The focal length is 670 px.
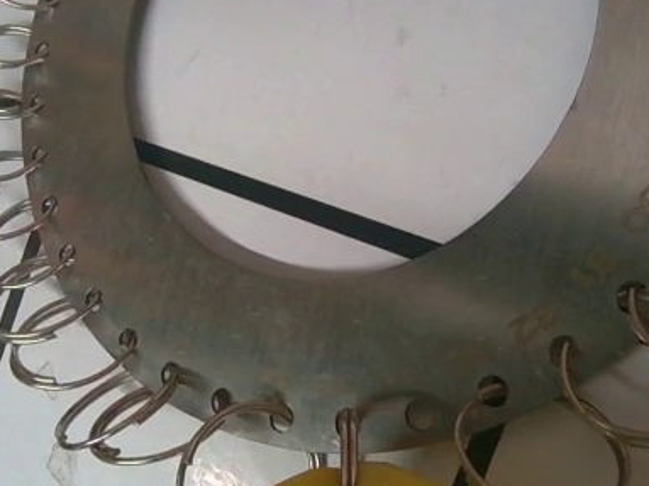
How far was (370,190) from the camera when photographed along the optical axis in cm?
11.1

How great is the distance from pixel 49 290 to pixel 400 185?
7.7cm

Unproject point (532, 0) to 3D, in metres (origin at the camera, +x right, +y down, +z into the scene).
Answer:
(0.032, -0.037, 0.103)

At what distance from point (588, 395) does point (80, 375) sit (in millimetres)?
93

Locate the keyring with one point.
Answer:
(349, 452)

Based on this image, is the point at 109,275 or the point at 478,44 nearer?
the point at 478,44

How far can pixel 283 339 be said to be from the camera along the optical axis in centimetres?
11.3

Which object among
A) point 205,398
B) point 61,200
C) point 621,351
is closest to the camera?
point 621,351

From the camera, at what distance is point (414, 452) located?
10.0 centimetres

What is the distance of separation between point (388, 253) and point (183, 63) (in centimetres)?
5.7

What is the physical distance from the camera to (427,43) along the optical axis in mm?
110

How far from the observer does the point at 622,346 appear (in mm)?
89

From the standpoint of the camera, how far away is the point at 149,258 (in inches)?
4.93

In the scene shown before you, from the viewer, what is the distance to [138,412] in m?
0.12

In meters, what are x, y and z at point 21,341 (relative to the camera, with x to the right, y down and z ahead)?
(-0.062, 0.020, 0.138)

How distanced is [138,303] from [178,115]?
3.7cm

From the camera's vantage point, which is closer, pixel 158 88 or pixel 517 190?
pixel 517 190

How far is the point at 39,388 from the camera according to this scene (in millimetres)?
135
